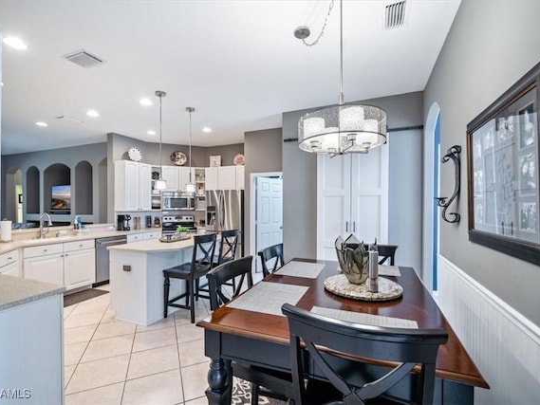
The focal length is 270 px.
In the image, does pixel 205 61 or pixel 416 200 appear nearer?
pixel 205 61

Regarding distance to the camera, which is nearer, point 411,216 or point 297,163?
point 411,216

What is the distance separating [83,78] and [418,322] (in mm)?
3880

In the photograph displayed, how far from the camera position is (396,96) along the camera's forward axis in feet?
12.0

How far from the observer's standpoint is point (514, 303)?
1.22 metres

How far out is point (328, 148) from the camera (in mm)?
2137

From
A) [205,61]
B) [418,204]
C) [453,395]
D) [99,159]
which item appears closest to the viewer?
[453,395]

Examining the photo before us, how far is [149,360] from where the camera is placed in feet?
7.88

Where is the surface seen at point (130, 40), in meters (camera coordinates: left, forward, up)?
(1.22, 2.34, 1.41)

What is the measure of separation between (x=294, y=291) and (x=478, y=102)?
1.65 m

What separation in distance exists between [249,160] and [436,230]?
3331mm

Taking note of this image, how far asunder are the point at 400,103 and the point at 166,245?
357 cm

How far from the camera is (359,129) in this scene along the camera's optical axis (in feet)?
5.52

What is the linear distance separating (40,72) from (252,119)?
278 cm

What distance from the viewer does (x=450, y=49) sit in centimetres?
227

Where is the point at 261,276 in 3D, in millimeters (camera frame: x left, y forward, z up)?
(167, 5211, -1431)

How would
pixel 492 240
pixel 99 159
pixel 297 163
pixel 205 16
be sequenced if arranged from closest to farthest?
pixel 492 240, pixel 205 16, pixel 297 163, pixel 99 159

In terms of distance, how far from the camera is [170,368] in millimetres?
2293

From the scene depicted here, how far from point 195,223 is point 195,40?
4.79 m

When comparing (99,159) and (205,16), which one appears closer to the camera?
(205,16)

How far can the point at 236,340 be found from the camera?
4.08 feet

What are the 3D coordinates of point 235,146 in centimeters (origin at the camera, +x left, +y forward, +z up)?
(81, 632, 132)

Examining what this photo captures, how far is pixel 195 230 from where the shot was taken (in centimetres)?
607
